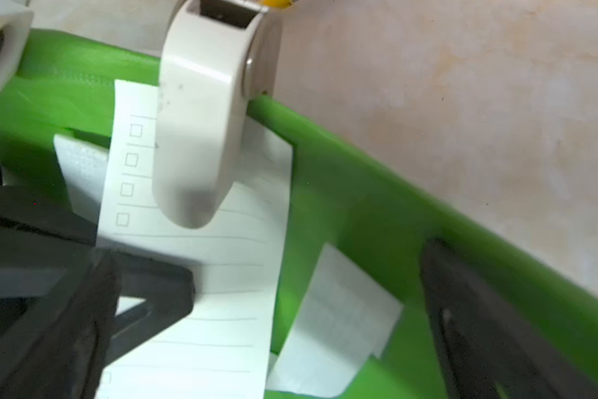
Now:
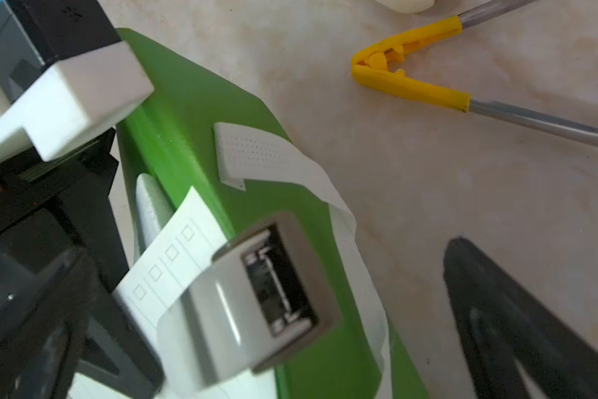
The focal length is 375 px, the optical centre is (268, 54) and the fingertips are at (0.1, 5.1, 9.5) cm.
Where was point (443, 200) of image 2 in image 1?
[317, 71]
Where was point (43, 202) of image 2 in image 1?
out of view
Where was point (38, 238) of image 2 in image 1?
out of view
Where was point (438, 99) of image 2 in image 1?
[270, 6]
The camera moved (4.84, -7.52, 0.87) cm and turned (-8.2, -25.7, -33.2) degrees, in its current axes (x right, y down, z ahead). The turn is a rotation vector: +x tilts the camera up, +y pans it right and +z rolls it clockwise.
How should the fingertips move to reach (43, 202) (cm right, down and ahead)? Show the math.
In image 1: out of view, so can't triangulate
Depth by eye ≈ 15.9 cm
Right of the camera ≈ -9.6 cm
Down from the camera ≈ 5.9 cm
From the fingertips = (right, down, depth) - fingertips = (-9.6, 5.9, 15.9) - (0.1, 5.1, 9.5) = (-9.7, 0.8, 6.4) cm
Is that point where the fingertips would close? no
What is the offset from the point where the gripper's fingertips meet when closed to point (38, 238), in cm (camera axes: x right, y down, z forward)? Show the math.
In image 1: out of view, so can't triangulate
Depth by eye ≈ 14.7 cm
Right of the camera ≈ -9.0 cm
Down from the camera ≈ 6.7 cm
From the fingertips = (right, down, depth) - fingertips = (-9.0, 6.7, 14.7) - (0.1, 5.1, 9.5) = (-9.1, 1.6, 5.2) cm
Is that point where the fingertips would close? no
